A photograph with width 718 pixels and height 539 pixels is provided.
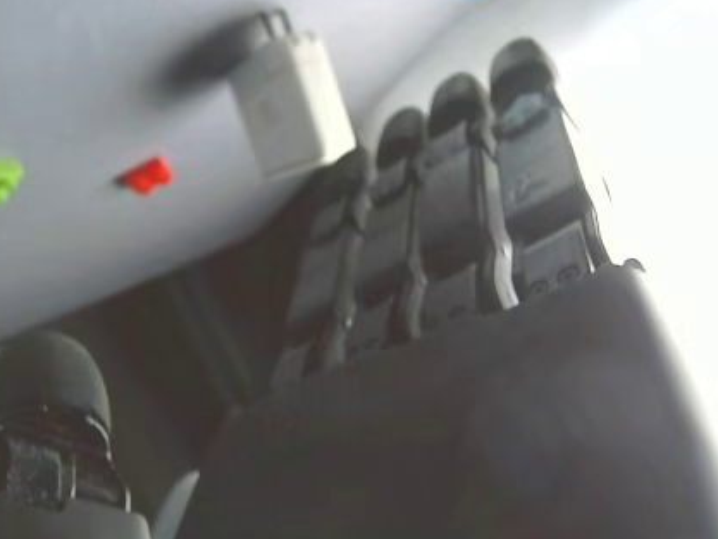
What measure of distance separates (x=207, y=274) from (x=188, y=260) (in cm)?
5.4

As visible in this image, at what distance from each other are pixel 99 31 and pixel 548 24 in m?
0.401

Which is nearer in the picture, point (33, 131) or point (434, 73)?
point (33, 131)

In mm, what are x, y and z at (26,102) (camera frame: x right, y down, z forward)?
(-169, -85, 284)

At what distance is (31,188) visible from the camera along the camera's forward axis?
1.205 feet

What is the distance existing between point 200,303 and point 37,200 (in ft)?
1.566

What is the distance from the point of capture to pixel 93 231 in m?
0.502

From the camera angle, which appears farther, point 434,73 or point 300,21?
point 434,73

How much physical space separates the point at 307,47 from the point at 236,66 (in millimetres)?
67

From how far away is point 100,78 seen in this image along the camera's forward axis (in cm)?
30.2

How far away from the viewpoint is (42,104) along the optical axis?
0.293 m

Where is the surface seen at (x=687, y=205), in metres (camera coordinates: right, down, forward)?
(0.330, -0.064, 0.576)

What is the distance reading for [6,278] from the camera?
481 millimetres

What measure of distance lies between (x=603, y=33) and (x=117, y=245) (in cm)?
50.7

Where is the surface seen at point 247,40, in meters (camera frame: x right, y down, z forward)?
(-0.070, -0.143, 0.351)

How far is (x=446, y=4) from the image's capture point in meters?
0.480

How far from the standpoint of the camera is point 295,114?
0.335 m

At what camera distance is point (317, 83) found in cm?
33.1

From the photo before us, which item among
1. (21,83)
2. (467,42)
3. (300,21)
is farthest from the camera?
(467,42)

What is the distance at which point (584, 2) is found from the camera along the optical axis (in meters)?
0.492

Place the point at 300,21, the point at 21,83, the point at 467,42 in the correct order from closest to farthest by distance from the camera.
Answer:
the point at 21,83
the point at 300,21
the point at 467,42

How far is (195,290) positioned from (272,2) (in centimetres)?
59.0
